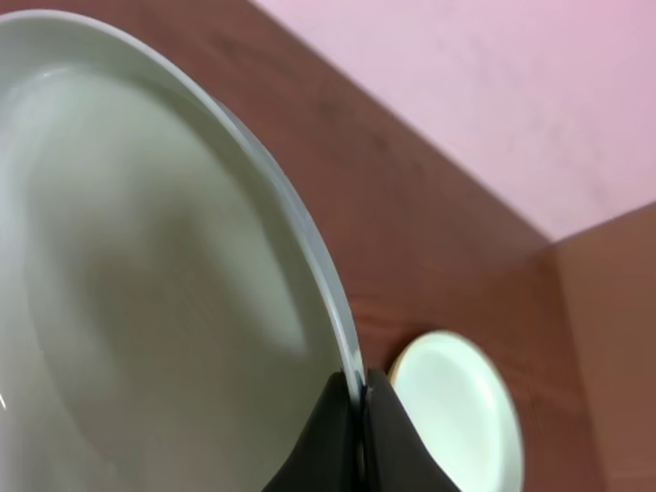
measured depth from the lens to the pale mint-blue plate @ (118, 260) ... 5 in
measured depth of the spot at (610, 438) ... 24 in
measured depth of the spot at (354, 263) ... 18 in
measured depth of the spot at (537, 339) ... 25 in
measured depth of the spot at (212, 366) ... 5 in
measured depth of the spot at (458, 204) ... 26 in
